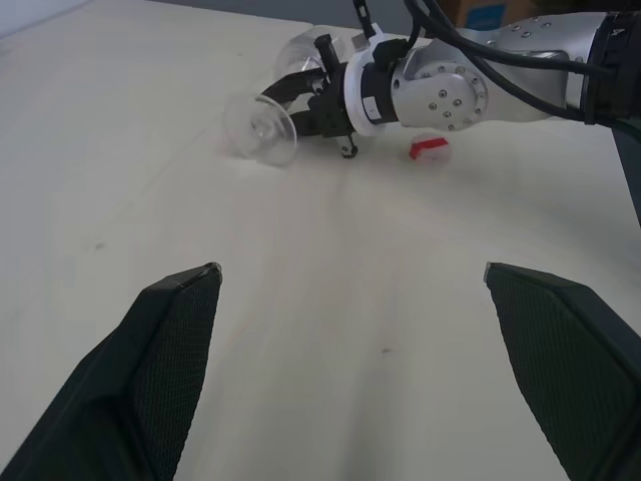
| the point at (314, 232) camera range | 31.3 cm |
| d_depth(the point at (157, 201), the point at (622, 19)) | 10.2 cm |
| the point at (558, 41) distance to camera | 23.8 cm |
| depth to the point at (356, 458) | 19.9 cm |
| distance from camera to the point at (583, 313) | 6.8 cm |
